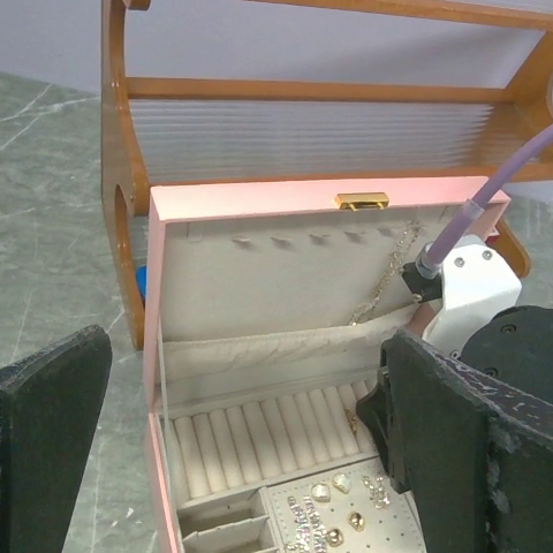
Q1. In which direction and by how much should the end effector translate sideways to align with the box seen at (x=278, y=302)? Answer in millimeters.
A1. 12 millimeters to the right

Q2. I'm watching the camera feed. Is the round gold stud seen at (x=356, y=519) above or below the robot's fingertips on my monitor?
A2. below

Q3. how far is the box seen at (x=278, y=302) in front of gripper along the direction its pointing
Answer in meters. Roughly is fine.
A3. around 0.12 meters

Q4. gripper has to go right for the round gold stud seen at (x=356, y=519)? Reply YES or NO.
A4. YES

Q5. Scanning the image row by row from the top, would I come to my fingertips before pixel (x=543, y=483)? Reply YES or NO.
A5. YES

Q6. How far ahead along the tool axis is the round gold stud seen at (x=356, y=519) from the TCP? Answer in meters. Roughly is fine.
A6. around 0.01 meters

